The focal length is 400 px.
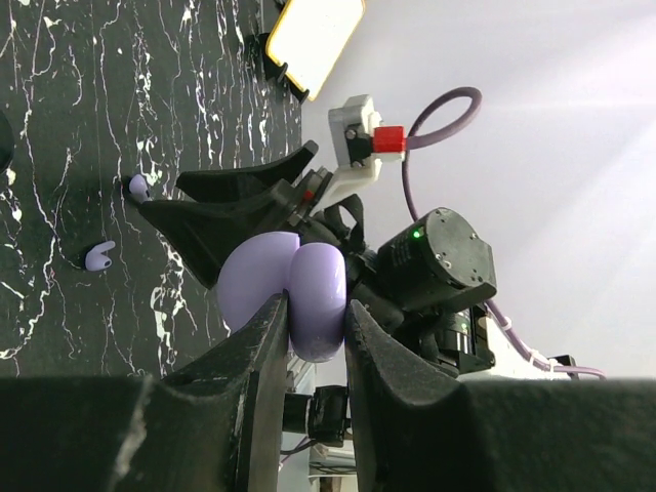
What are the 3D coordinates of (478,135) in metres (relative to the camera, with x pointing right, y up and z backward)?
(0.323, 0.231, -0.819)

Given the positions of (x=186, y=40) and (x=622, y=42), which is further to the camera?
(x=622, y=42)

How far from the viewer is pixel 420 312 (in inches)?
11.96

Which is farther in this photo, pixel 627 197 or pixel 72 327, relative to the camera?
pixel 627 197

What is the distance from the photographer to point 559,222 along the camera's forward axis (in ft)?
2.598

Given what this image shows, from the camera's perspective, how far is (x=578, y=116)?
77.2 cm

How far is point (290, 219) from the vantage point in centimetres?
25.7

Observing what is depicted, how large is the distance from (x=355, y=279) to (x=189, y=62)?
0.300 meters

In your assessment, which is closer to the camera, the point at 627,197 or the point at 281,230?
the point at 281,230

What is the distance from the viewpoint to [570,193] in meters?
0.783

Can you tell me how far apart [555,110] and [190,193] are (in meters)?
0.757

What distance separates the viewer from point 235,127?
0.534 m

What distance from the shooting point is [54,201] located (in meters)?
0.260

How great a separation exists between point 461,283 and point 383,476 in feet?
0.650

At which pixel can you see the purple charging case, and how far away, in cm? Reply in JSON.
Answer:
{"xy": [272, 278], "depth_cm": 15.2}

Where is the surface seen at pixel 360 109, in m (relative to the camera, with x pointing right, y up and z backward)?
(0.024, 0.085, -0.244)

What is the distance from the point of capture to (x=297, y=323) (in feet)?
0.443

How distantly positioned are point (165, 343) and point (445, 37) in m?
0.798
